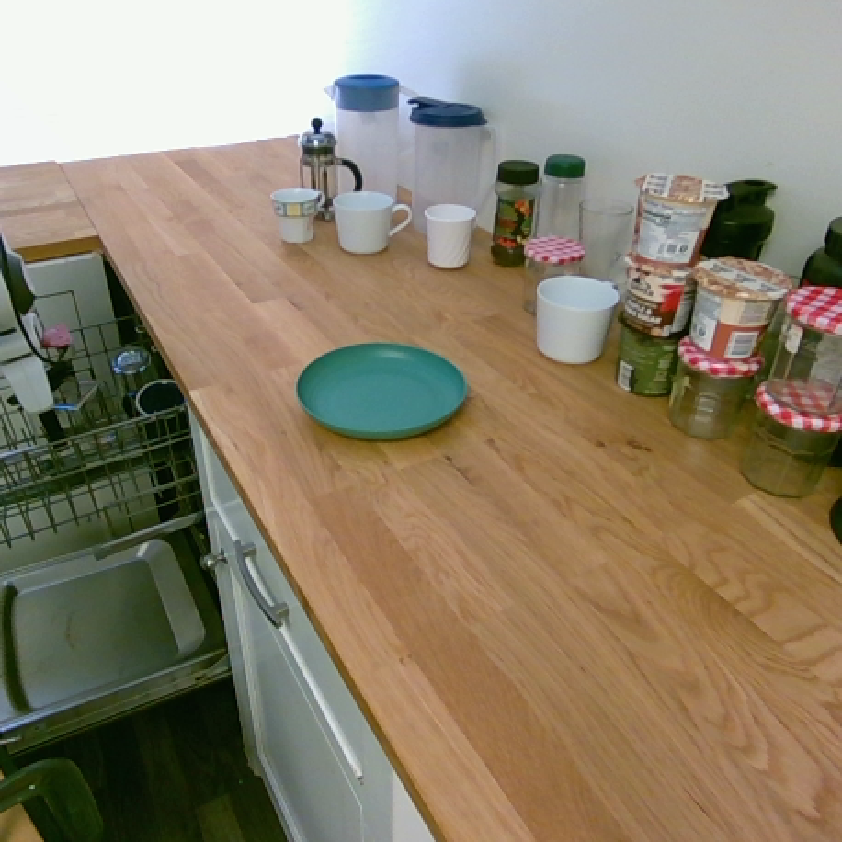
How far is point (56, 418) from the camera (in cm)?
104.9
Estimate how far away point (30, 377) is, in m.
0.936
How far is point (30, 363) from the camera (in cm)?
93.4
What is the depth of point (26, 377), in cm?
93.4
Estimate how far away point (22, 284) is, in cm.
87.1
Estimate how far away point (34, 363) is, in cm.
93.6
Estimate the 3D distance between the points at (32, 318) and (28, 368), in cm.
7.8
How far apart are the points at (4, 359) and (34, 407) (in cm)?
7.2
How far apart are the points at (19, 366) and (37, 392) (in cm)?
4.0
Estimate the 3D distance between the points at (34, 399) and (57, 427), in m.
0.122
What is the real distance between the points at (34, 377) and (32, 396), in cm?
2.5
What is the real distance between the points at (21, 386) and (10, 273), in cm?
16.0
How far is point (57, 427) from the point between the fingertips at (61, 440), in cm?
3.2
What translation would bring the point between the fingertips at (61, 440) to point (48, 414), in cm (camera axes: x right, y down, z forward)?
0.0, -4.0, -4.1
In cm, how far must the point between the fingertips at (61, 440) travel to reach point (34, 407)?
14.4
